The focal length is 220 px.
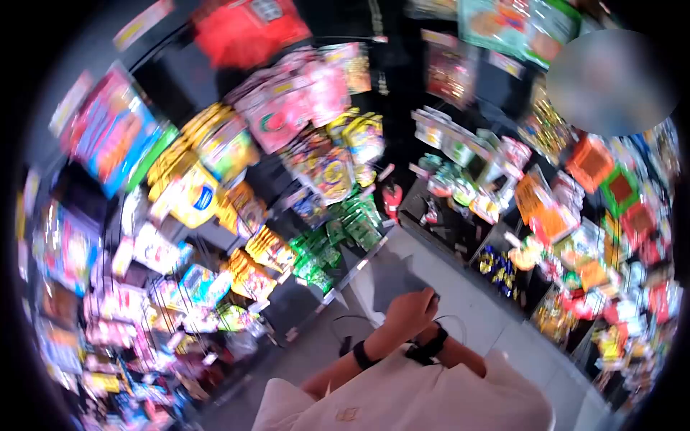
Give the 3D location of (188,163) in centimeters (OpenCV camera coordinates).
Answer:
(-45.5, -18.8, 46.8)

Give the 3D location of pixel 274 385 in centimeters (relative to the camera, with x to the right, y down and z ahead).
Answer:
(-13.3, 26.6, 29.4)

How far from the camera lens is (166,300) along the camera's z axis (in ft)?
2.346

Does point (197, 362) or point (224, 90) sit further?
point (197, 362)

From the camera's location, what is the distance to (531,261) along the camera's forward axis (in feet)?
3.087

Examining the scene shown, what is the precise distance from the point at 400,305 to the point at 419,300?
37 mm

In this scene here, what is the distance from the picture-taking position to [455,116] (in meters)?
0.767

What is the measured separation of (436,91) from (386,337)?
82.3cm

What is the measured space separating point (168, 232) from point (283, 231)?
2.600ft

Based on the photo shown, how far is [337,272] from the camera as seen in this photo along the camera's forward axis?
4.879 feet

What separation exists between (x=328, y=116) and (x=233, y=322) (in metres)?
1.071

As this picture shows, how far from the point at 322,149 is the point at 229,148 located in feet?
1.355

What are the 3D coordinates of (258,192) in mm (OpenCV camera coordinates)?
(-422, -177, 926)

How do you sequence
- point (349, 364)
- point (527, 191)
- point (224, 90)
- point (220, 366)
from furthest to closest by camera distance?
point (220, 366) > point (527, 191) > point (224, 90) > point (349, 364)

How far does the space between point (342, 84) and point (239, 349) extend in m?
1.649

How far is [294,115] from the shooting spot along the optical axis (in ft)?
2.150

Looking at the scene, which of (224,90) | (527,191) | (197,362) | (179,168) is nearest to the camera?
(179,168)

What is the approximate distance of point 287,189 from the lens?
108.9 cm

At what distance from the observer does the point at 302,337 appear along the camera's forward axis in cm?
140.9

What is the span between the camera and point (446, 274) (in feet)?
4.761

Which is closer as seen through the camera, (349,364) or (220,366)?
(349,364)

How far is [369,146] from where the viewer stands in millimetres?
904

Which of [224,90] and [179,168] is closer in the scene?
[179,168]
